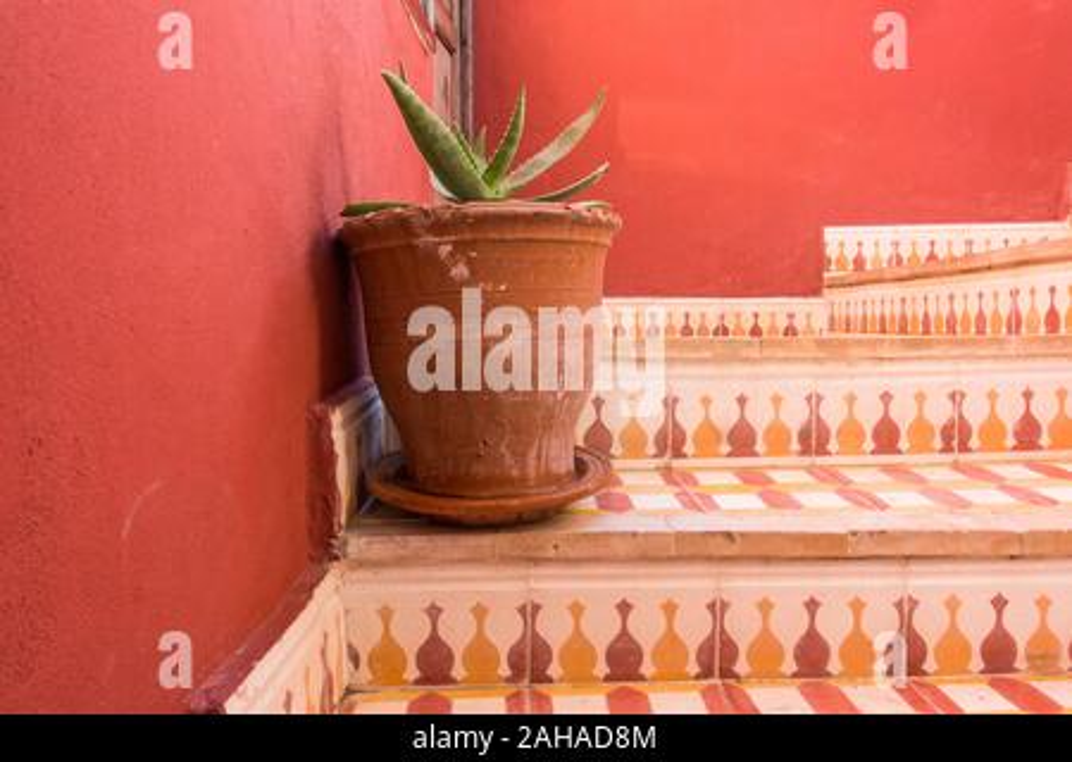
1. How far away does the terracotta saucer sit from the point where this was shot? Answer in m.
1.31 m
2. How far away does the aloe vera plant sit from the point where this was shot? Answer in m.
1.40 m
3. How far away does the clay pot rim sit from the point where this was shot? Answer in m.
1.25 m
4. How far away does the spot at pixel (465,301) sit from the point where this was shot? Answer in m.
1.28 m
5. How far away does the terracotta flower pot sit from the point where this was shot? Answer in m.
1.28 m
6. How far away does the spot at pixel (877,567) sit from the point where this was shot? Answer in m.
1.35 m
